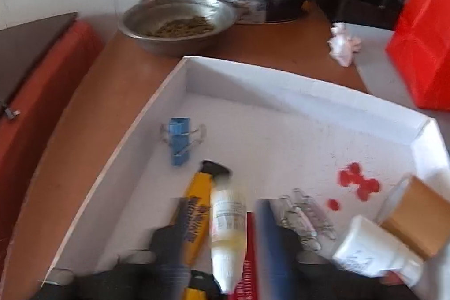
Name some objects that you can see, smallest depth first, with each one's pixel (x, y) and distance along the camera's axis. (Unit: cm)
white plastic bottle: [367, 249]; 13.5 cm
metal paper clip: [177, 133]; 19.8 cm

